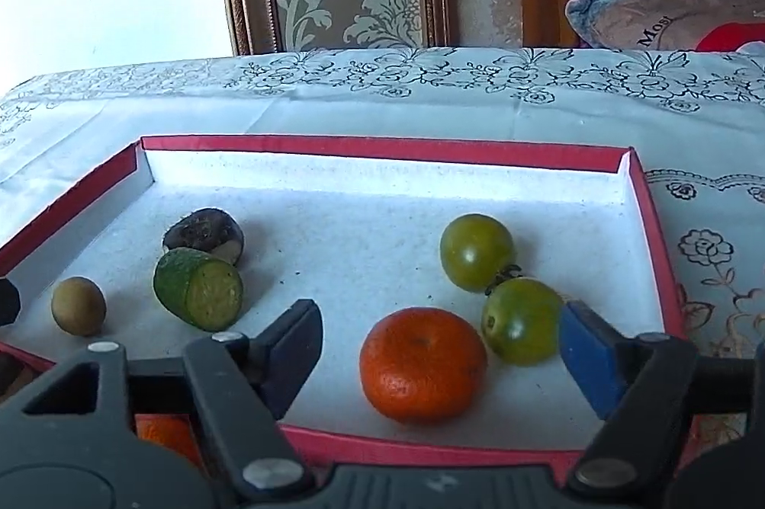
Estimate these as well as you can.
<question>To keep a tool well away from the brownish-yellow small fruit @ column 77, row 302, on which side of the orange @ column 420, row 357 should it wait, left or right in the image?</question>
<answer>Right</answer>
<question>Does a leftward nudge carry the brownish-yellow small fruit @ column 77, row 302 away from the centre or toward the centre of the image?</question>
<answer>Away from the centre</answer>
